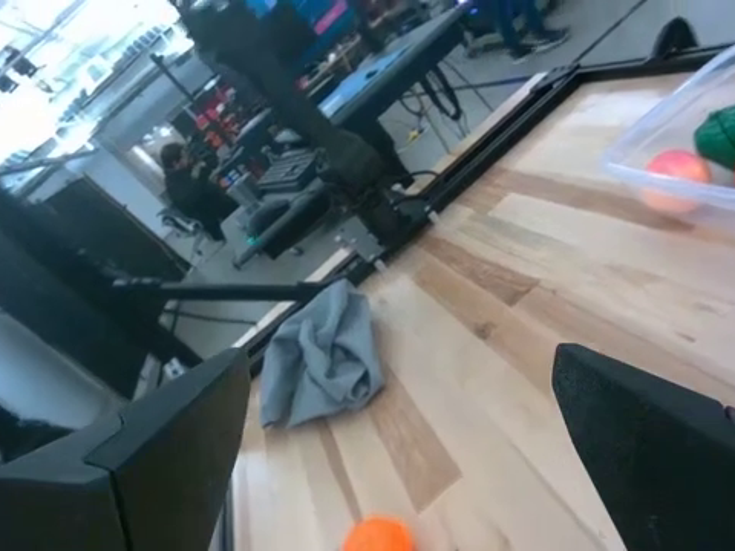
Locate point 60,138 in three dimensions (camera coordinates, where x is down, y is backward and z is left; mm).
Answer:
(-1297, -4593, 2909)

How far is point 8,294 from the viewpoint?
3426 mm

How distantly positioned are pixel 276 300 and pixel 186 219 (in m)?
4.484

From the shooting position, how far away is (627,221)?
0.471 m

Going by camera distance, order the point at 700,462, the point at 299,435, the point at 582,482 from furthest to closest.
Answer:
the point at 299,435
the point at 582,482
the point at 700,462

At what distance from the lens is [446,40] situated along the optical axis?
1.161 meters

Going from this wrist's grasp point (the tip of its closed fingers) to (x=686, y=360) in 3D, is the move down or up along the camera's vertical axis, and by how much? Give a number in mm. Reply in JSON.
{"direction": "down", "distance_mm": 37}

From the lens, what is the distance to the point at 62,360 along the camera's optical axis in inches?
157.27

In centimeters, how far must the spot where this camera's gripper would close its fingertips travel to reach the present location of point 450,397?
36.0

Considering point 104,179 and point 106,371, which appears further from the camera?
point 104,179

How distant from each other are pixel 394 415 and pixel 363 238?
14.82 inches

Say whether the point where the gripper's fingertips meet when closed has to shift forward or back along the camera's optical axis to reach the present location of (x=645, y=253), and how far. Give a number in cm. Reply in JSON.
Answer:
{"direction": "forward", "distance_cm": 31.7}

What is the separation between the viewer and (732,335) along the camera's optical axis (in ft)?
1.064

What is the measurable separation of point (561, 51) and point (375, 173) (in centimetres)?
360.6

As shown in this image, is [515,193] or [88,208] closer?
[515,193]

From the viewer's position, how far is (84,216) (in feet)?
15.028

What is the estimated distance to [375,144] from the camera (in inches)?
44.89

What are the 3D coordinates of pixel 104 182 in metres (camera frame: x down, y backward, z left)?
(-0.908, -4.778, 2.577)

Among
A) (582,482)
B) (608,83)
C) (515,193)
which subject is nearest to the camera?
(582,482)

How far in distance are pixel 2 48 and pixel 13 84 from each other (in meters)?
0.309

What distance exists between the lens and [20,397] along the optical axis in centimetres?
376.6

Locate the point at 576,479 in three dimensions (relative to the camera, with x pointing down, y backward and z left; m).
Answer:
(0.131, -0.320, -0.134)

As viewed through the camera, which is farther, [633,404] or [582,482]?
[582,482]

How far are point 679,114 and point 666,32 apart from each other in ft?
0.824

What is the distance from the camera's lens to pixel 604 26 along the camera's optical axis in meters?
3.464

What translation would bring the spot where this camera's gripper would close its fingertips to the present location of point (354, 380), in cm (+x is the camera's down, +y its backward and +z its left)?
(8.9, -40.3, 2.2)

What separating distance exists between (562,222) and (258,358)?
471 mm
